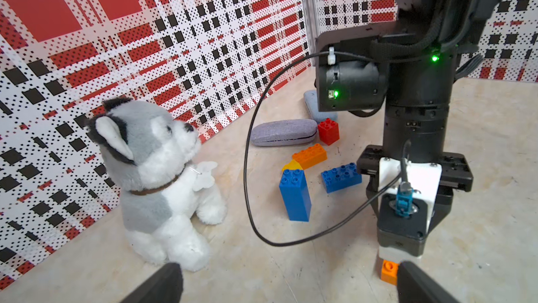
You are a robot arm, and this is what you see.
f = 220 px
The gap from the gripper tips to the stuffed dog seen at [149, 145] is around 9.5 inches.
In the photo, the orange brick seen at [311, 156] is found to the right of the gripper.
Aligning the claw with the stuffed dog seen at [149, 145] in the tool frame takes 6.4 inches left and 1.2 inches down.
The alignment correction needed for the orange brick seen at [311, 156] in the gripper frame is 1.9 inches right and 5.0 inches down.
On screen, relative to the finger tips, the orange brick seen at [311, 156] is higher.
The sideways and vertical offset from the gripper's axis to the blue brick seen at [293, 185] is 0.4 inches right and 4.0 inches down.
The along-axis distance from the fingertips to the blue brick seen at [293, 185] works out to 7.7 inches.
